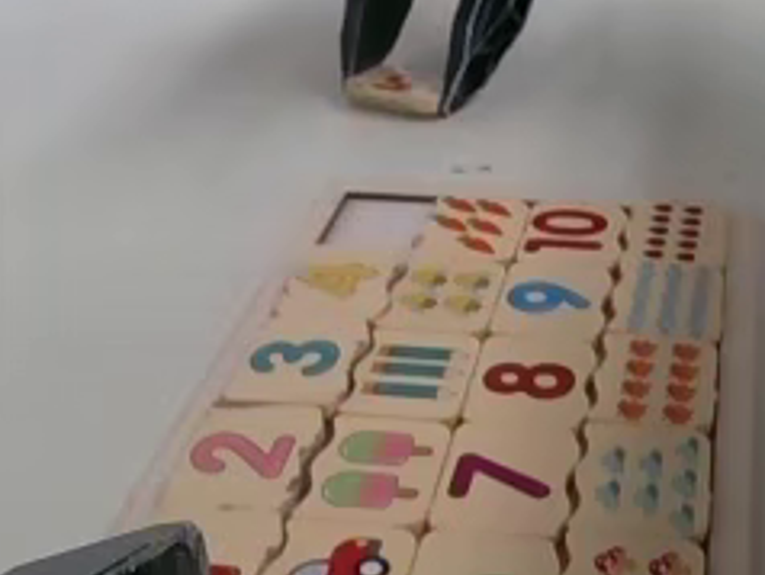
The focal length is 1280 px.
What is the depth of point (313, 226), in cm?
36.6
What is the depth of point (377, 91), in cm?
43.4
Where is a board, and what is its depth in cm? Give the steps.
Pixel: (509, 541)
Endpoints: (163, 447), (750, 485)
Size in the image = √((750 - 163)² + (485 - 447)²) = 588 px
True size ≈ 12.7 cm
Distance from the camera = focal length · true size / size in the image = 1280 · 12.7 / 588 = 27.6 cm
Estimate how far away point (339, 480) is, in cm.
26.9
